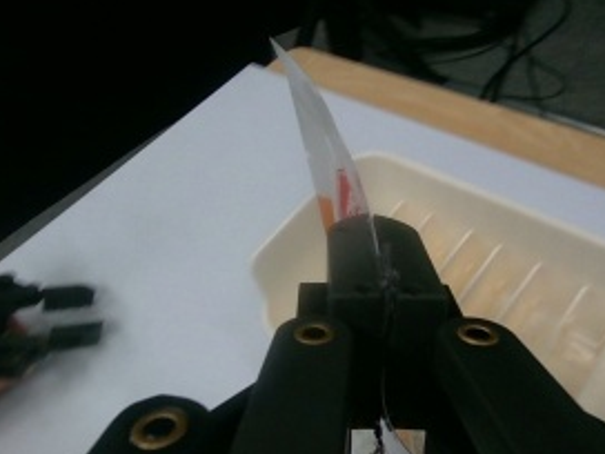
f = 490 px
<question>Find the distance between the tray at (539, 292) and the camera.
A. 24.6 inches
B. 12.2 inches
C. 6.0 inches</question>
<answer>B</answer>
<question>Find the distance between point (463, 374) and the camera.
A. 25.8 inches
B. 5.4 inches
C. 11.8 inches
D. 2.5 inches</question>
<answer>D</answer>
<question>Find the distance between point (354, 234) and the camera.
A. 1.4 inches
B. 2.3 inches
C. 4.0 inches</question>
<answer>C</answer>
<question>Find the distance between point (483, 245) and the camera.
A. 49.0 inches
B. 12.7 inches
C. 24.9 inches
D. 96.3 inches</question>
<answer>B</answer>
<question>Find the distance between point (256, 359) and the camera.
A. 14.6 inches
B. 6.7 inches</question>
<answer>A</answer>
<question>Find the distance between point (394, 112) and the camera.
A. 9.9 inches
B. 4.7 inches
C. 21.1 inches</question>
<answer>C</answer>
